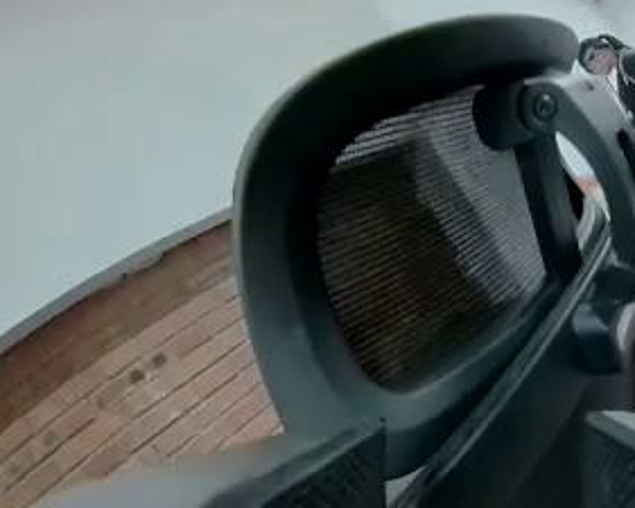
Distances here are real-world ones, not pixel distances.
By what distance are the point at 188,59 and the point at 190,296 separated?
0.69 metres

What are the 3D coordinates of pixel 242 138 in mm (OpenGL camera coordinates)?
(-230, 328, -1034)

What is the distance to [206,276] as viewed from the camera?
99.0 cm

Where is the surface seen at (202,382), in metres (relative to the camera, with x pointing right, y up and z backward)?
(-0.316, -0.328, -0.932)

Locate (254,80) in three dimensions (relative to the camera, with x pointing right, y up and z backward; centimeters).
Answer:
(-23.2, 54.1, -108.8)

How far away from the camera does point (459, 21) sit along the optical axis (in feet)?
0.41

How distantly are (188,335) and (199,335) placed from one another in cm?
2.9

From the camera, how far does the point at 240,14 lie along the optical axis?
1126 mm

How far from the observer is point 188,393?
91.6 cm

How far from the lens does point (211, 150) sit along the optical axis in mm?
996

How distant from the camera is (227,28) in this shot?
1100mm

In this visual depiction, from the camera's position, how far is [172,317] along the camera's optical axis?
95.2cm

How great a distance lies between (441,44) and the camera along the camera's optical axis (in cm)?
12.9

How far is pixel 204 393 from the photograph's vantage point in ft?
3.04

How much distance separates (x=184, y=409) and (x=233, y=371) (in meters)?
0.16

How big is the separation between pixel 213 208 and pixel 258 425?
0.58 meters
